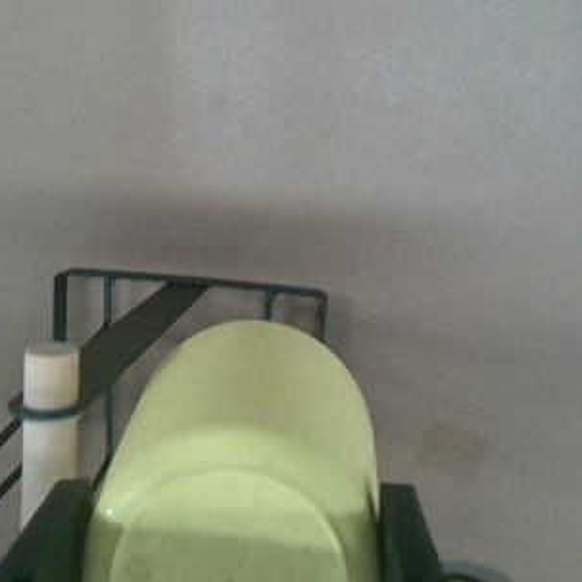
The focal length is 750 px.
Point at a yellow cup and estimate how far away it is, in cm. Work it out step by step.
Pixel: (231, 534)
Opposite edges: (93, 512), (379, 512)
Span in pixels = 379 − 93 = 286 px
True span ≈ 5.5 cm
Distance from the camera = focal length × true span / span in pixels = 750 × 5.5 / 286 = 14.4 cm
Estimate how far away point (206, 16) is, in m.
0.341
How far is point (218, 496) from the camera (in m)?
0.137
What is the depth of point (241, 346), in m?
0.194
